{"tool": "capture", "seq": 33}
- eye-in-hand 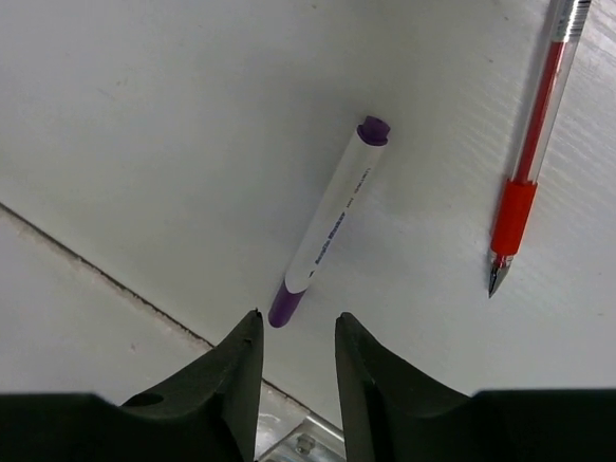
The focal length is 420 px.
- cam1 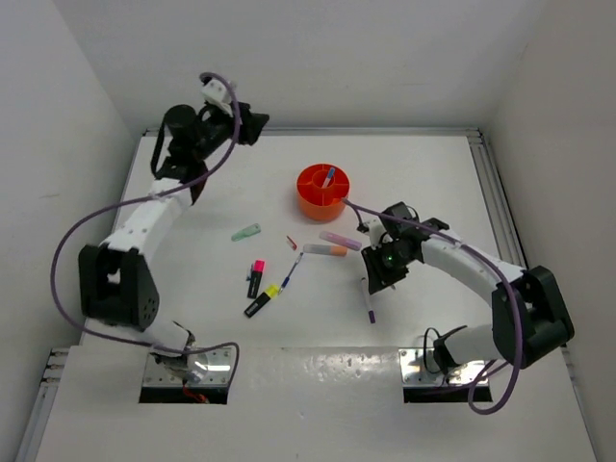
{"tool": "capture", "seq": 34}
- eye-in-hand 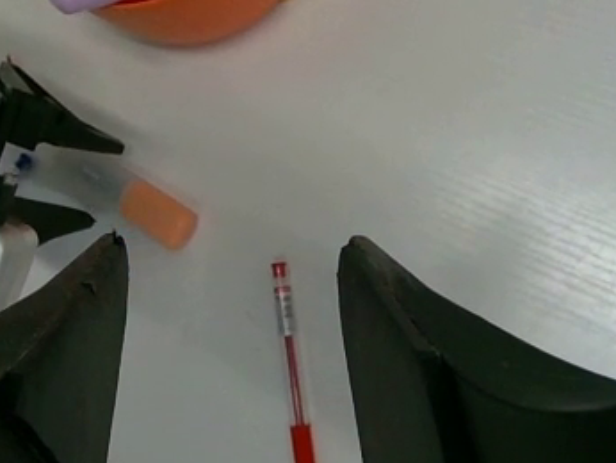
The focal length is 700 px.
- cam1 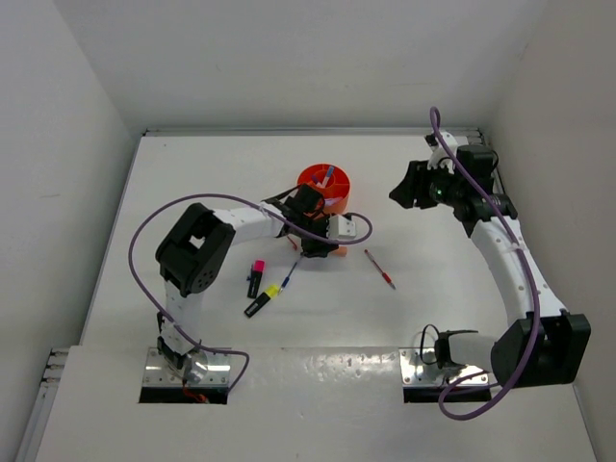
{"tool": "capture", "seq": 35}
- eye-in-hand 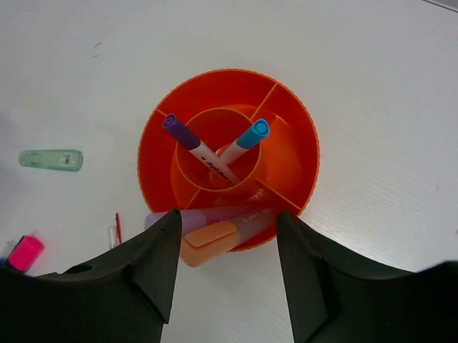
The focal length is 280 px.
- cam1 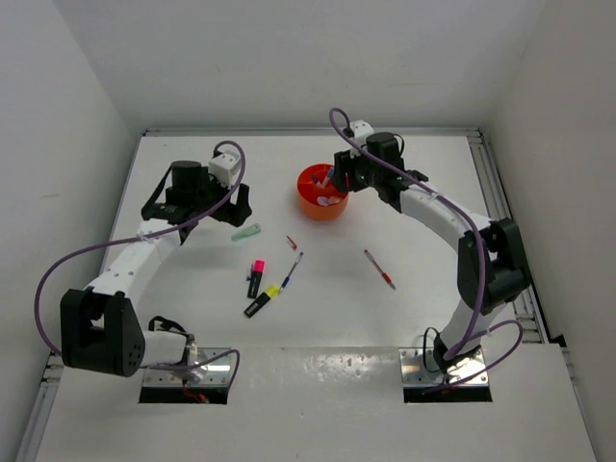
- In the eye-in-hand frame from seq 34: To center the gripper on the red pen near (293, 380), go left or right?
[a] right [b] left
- [a]
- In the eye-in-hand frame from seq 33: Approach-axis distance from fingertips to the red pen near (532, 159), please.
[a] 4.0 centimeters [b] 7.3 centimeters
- [a]
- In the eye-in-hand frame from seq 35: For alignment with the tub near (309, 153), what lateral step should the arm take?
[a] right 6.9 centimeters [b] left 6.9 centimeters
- [a]
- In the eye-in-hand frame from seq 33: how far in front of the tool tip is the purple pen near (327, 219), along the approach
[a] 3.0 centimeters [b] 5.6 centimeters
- [b]
